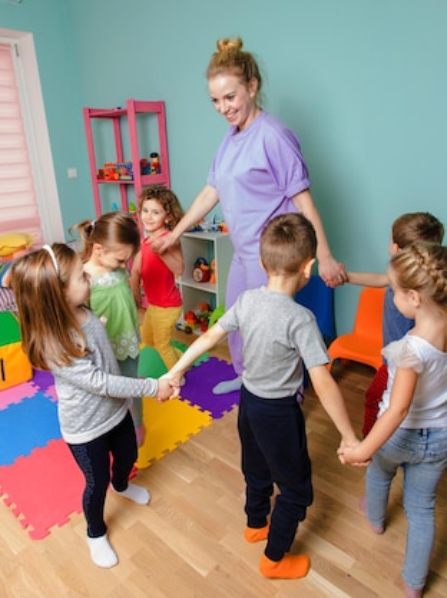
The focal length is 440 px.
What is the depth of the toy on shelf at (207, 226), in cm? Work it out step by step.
Endpoints: (188, 229), (227, 231)
True size ≈ 27.7 cm
Apparent size = √((227 - 188)² + (231 - 229)²) = 39 px
Depth = focal length · true size / apparent size = 440 · 27.7 / 39 = 312.5 cm
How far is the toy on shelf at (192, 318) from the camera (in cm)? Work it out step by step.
Endpoints: (177, 322), (210, 322)
True size ≈ 23.3 cm
Apparent size = 210 - 177 = 33 px
Depth = focal length · true size / apparent size = 440 · 23.3 / 33 = 310.7 cm
